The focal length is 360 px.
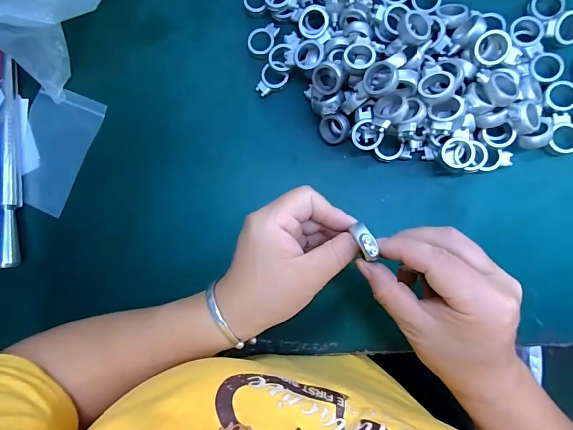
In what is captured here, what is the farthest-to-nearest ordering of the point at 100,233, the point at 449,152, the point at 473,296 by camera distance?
the point at 100,233 → the point at 449,152 → the point at 473,296

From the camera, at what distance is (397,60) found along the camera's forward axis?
0.297 metres

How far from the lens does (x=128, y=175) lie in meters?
0.357

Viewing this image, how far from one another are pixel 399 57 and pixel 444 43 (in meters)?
0.051

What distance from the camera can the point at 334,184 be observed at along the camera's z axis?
1.110ft

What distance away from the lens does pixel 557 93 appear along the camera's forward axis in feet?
1.066

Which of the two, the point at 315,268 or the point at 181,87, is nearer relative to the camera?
the point at 315,268

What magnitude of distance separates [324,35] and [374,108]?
0.266 feet

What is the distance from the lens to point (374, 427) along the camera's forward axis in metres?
0.212

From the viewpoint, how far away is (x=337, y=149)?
0.340m

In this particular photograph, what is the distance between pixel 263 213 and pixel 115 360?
0.471ft

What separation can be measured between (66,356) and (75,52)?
0.296 metres

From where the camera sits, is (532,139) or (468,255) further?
(532,139)

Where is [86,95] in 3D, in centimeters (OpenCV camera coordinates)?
(-20.8, -12.4, 35.8)

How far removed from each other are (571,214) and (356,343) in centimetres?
21.3

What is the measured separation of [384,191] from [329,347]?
0.149 metres

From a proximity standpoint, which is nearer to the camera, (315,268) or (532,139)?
(315,268)

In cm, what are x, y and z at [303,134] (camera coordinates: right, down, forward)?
(1.5, -7.5, 34.1)

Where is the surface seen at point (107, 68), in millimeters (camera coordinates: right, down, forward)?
(-184, -150, 357)

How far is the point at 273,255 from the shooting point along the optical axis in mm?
231

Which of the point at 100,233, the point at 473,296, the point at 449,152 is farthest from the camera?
the point at 100,233

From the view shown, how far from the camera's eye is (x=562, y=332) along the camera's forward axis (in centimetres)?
31.8

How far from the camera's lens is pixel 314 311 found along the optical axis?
1.097 ft
